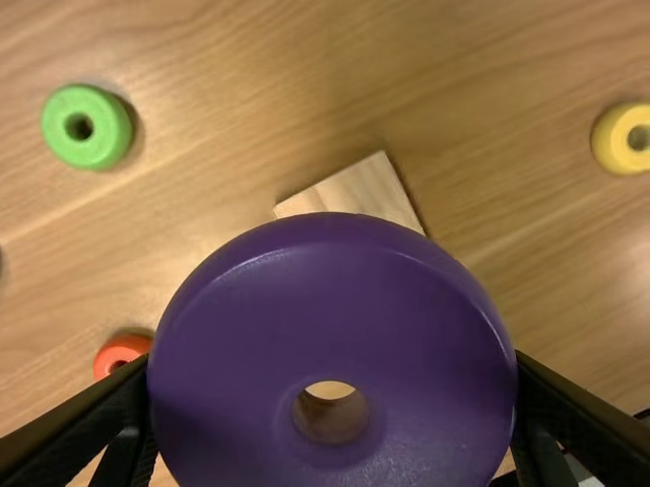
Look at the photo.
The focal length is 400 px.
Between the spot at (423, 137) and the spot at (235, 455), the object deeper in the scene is the spot at (423, 137).
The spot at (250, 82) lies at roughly 265 mm from the camera.
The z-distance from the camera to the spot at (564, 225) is 296 mm.
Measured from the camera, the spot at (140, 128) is 266 mm away.
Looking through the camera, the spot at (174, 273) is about 284 mm away.
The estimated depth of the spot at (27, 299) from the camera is 281 mm.
